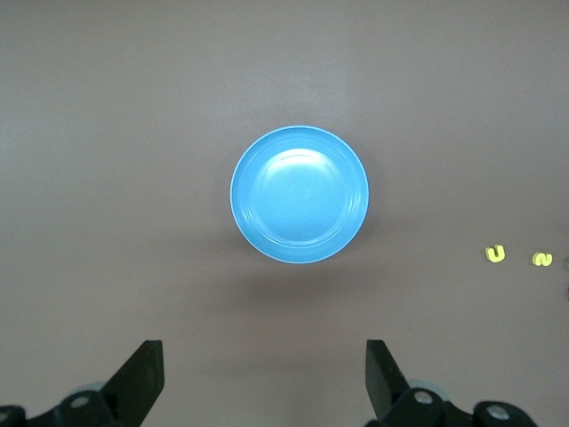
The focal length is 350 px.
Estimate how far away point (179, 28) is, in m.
0.479
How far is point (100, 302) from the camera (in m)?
0.547
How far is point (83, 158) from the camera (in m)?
0.511
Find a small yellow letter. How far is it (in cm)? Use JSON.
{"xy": [494, 255], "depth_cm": 52.3}
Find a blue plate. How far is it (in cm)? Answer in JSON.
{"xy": [299, 182], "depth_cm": 50.7}
